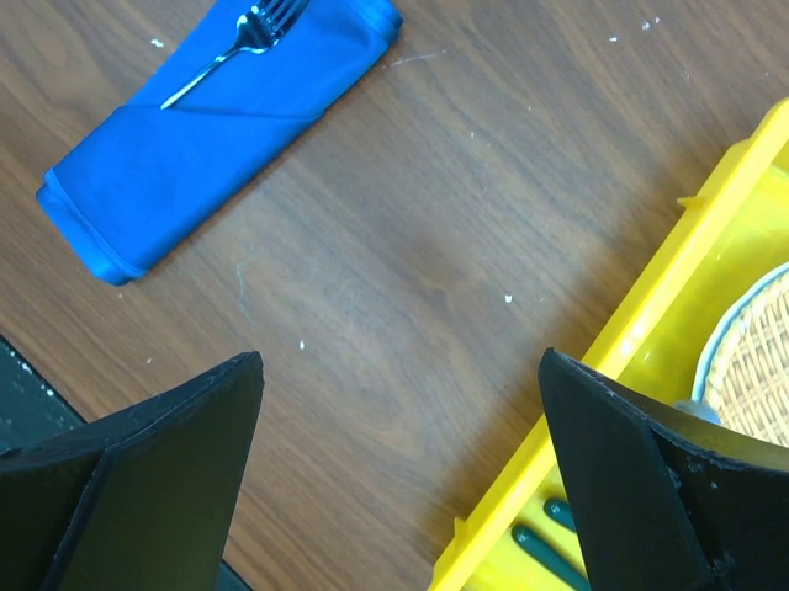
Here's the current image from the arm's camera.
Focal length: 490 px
1. What distance separates the woven round dish at (744, 366) from the camera in cm?
It's 26.9cm away.
2. Tell me whether the jaws would still fall short of the yellow tray at (708, 283) once pushed 8cm along their axis. Return a boolean.
true
3. How far apart are the fingertips and the fork at (269, 19) in cm?
It measures 24.1cm.
4. Horizontal alignment with the woven round dish at (744, 366) requires moving which way, left or right?
For the woven round dish at (744, 366), it's right.
5. The yellow tray at (708, 283) sits on which side of the fingers, left or right?
I'm going with right.
